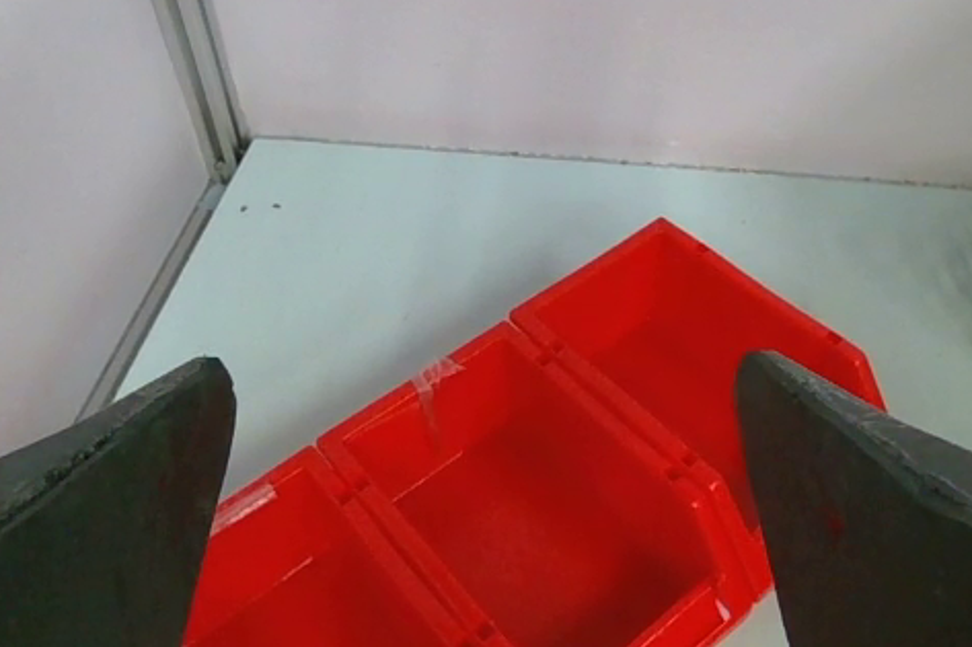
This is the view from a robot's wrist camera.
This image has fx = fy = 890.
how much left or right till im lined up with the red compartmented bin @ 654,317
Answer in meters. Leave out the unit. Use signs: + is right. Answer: 0.106
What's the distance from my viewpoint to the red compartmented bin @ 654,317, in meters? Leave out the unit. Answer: 0.554
